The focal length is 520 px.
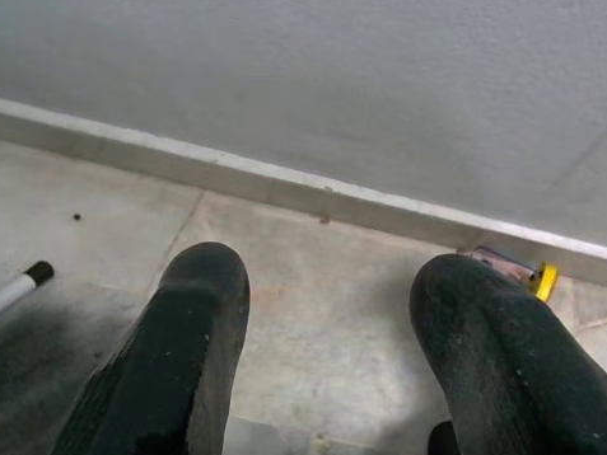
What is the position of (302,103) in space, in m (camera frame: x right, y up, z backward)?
(-0.001, 0.130, -0.547)

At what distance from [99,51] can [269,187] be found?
0.913 feet

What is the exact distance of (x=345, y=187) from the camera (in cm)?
69.2

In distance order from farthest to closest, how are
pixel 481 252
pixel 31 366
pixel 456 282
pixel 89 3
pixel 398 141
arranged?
1. pixel 481 252
2. pixel 31 366
3. pixel 398 141
4. pixel 89 3
5. pixel 456 282

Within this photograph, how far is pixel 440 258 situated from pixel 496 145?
49.0cm

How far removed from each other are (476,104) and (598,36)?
0.119 metres

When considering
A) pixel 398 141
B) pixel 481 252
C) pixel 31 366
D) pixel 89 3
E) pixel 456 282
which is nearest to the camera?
pixel 456 282

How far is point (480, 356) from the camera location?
74mm

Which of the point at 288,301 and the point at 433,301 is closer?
the point at 433,301

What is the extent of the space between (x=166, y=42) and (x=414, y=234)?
1.423ft

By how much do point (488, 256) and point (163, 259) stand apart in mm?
464

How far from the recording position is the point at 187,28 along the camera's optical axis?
1.560 feet

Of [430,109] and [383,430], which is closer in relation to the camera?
[430,109]

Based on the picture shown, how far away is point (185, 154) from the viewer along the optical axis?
0.686 m

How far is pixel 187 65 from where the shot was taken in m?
0.525

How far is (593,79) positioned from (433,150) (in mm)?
178

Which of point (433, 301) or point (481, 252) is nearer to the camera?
point (433, 301)

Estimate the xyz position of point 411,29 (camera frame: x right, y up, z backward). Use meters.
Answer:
(0.089, 0.162, -0.426)

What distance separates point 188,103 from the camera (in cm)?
59.4

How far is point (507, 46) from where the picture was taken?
0.423m

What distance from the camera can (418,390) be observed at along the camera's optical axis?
69.6 cm

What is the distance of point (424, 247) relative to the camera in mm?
768

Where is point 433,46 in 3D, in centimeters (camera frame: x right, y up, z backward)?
(10.9, 15.2, -43.8)
